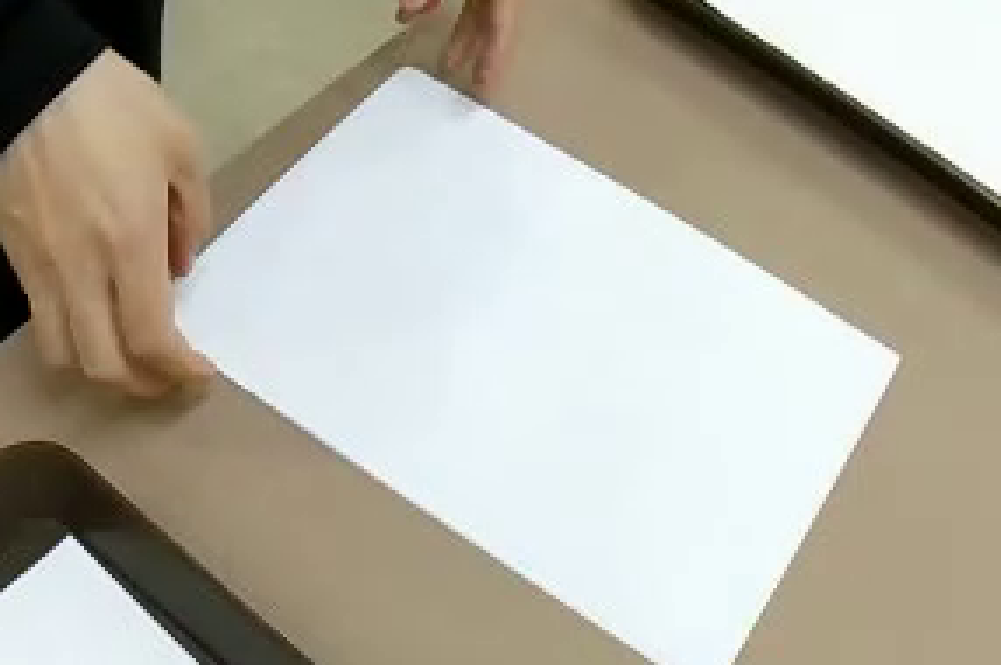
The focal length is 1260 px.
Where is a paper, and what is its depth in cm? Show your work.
Position in the image: (624, 407)
Endpoints: (278, 182), (808, 530)
Size in pixels = √((808 − 278)² + (530 − 182)²) = 634 px
Real size ≈ 30.0 cm
Depth = focal length × real size / size in pixels = 1260 × 30.0 / 634 = 59.6 cm
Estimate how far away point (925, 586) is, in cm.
53.9
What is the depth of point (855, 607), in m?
0.530
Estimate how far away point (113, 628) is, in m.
0.483
